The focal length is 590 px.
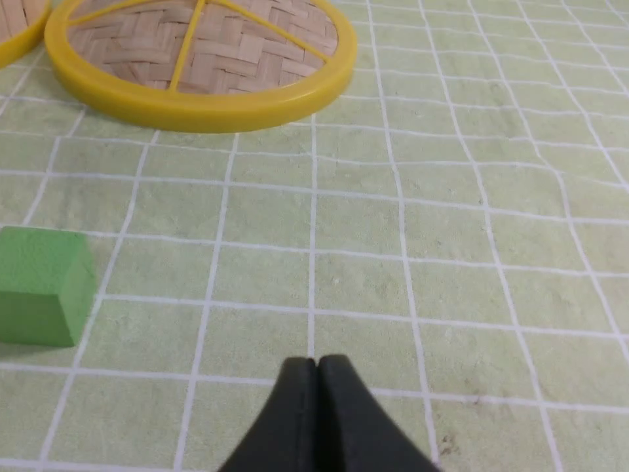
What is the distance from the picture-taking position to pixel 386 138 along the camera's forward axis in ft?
1.244

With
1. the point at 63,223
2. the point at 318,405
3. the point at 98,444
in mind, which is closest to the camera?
the point at 318,405

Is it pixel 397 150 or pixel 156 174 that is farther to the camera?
pixel 397 150

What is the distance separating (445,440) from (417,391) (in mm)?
23

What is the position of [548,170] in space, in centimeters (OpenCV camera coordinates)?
(14.3, -4.0, 37.1)

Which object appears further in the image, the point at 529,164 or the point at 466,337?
the point at 529,164

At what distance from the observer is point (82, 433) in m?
0.220

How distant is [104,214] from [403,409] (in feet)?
0.584

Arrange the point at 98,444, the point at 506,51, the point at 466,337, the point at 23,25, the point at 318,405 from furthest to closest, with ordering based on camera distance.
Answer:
the point at 506,51 > the point at 23,25 > the point at 466,337 > the point at 98,444 > the point at 318,405

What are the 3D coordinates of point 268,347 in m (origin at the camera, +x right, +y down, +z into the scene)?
(-0.020, 0.049, 0.256)

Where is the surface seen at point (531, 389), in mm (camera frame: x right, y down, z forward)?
(92, 65, 255)

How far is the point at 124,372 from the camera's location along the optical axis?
240mm

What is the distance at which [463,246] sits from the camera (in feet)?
1.033

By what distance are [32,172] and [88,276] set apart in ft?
0.336

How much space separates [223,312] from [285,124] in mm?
155

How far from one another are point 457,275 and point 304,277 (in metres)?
0.077

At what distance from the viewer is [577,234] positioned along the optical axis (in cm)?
33.1

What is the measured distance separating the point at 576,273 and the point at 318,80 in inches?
7.67

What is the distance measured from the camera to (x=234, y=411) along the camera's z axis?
0.232m

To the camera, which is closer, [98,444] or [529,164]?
[98,444]

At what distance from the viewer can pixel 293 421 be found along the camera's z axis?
0.290 feet

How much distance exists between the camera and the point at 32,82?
1.267ft

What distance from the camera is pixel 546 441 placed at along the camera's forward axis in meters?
0.238
